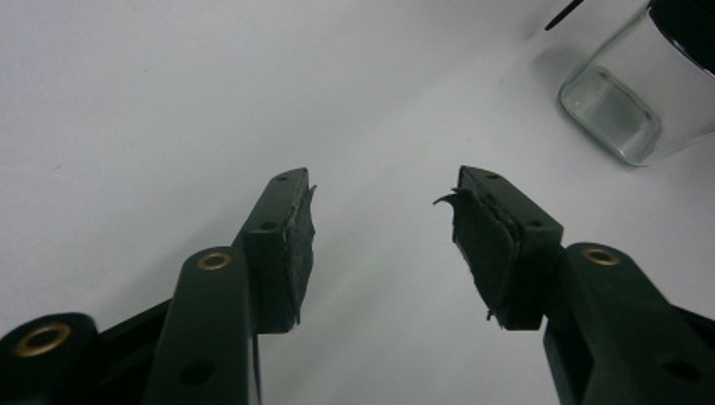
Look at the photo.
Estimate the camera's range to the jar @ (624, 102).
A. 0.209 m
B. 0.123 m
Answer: A
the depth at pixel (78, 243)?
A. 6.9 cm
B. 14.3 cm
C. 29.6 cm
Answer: B
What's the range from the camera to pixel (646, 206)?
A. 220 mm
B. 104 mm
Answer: A
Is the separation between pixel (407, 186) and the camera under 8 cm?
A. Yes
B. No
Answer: B
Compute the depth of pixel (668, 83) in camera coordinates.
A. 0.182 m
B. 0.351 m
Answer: A
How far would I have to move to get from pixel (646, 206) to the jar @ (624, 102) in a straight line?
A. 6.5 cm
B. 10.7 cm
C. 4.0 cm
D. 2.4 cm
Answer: A
